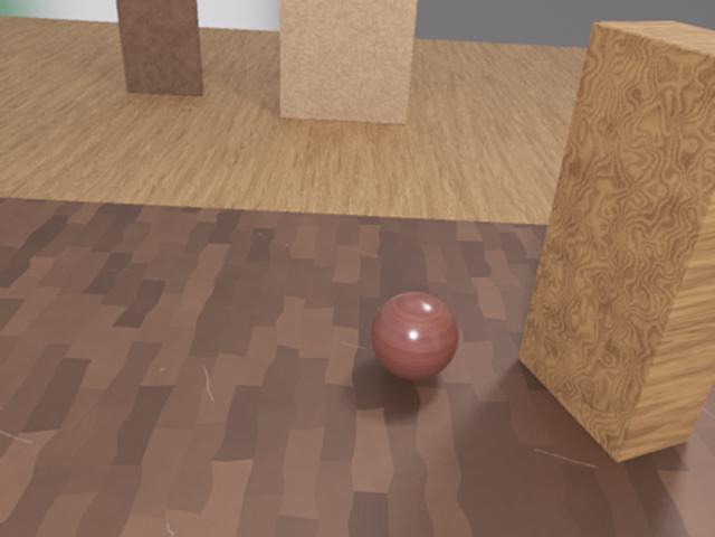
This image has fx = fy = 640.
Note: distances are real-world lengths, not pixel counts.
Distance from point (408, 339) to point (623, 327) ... 11.9 centimeters
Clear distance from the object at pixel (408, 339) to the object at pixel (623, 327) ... 4.9 centimeters
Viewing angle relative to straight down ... 60°
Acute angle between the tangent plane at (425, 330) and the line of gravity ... 42°
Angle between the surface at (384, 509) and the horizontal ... 0°
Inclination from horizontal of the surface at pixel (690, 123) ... 90°
